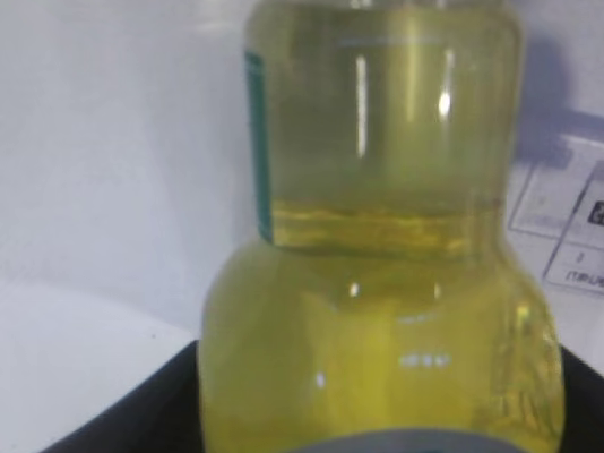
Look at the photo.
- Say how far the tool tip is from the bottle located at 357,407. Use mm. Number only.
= 40
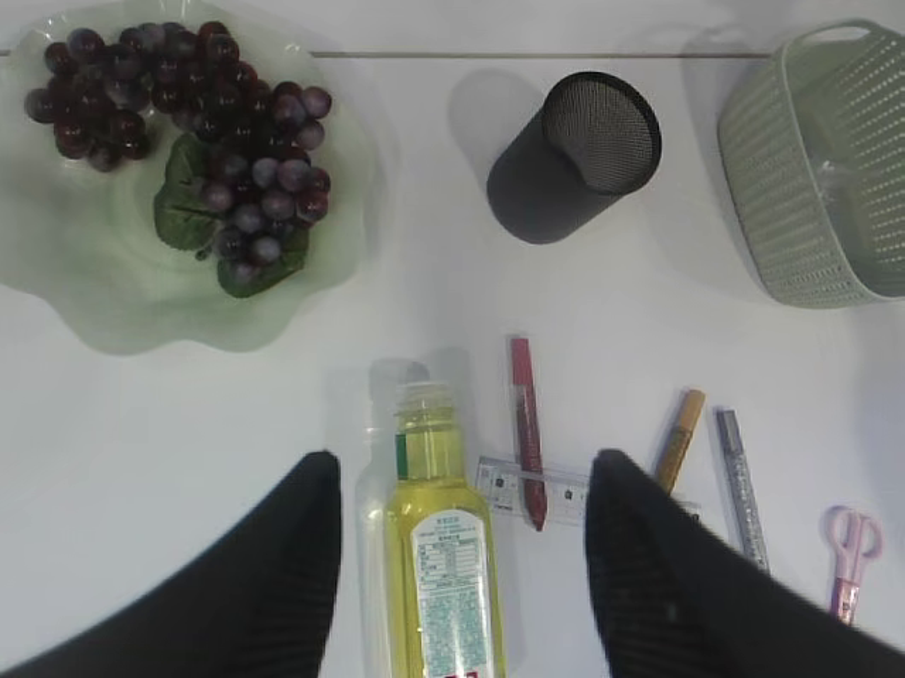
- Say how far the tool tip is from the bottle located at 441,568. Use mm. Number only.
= 287
